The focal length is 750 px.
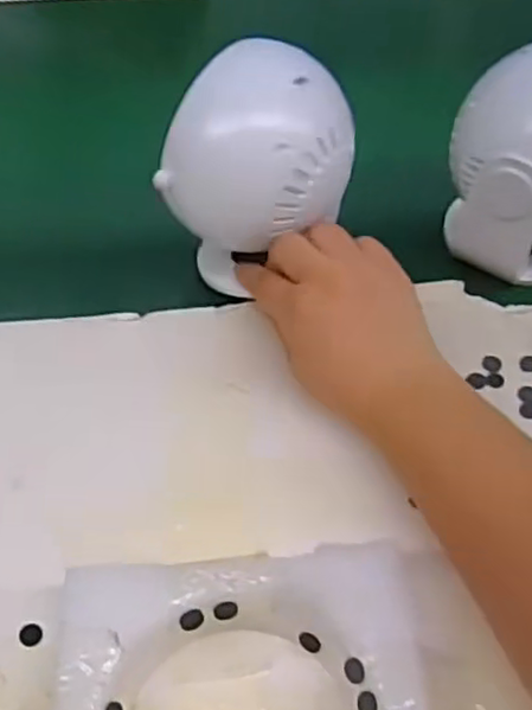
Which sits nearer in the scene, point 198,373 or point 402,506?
point 402,506

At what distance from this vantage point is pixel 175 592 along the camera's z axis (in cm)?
30.4

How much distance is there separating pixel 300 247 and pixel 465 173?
0.11 meters

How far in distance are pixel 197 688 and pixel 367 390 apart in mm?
157

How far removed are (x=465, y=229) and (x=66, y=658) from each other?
0.34 metres

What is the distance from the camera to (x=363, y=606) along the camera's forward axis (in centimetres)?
30.7

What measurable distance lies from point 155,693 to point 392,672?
10.1 centimetres

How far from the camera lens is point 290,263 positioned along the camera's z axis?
400mm

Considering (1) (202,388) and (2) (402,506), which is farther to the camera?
(1) (202,388)

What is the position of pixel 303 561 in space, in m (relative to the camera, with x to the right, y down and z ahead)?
(0.016, 0.090, 0.320)

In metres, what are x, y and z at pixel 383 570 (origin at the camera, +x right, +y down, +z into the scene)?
(0.050, 0.093, 0.318)

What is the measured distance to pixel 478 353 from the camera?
17.16 inches

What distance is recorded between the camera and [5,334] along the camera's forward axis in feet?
1.42

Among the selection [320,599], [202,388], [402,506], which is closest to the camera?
[320,599]

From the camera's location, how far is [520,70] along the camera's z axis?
431 millimetres

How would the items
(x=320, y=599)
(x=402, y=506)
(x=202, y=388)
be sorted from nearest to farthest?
(x=320, y=599) → (x=402, y=506) → (x=202, y=388)

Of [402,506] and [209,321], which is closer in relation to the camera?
[402,506]

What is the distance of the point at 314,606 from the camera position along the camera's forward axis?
1.013ft

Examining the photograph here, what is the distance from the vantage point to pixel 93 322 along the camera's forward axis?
0.44 m

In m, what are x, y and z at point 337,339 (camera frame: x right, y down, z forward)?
(0.034, -0.006, 0.375)

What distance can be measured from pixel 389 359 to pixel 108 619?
176 millimetres

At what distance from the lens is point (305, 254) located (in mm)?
397
